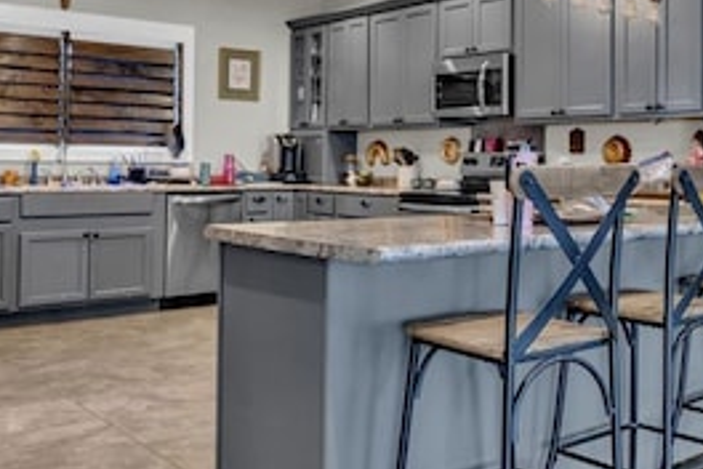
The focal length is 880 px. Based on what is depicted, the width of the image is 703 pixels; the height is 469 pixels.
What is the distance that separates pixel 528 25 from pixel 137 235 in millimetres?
2992

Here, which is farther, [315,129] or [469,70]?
[315,129]

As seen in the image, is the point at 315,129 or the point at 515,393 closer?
the point at 515,393

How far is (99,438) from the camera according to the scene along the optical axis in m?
3.59

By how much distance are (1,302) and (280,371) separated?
395 centimetres

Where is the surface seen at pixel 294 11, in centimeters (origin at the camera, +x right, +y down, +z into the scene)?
(-48, -196, 770)

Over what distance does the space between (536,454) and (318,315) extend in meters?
0.91

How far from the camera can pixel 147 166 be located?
698 centimetres

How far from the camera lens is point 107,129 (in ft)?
22.4

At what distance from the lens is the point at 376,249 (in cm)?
205

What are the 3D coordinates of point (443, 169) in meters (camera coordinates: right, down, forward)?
(0.71, -0.50, 6.66)

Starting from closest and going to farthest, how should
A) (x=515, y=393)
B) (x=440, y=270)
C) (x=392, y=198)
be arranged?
(x=515, y=393) → (x=440, y=270) → (x=392, y=198)

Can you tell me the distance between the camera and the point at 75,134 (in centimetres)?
671

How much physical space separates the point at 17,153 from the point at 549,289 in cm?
484

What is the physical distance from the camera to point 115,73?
6.81 m

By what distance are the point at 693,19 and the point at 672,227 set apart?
260cm

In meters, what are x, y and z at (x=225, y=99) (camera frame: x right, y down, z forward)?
(-1.00, -1.12, 7.35)

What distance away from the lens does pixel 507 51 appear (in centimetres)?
559

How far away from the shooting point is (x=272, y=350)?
7.88 ft

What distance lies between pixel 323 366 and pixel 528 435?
780mm

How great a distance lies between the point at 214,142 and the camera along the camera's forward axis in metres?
7.31

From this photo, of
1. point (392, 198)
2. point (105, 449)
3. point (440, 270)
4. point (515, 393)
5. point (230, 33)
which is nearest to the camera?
point (515, 393)

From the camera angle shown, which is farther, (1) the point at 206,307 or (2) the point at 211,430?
(1) the point at 206,307
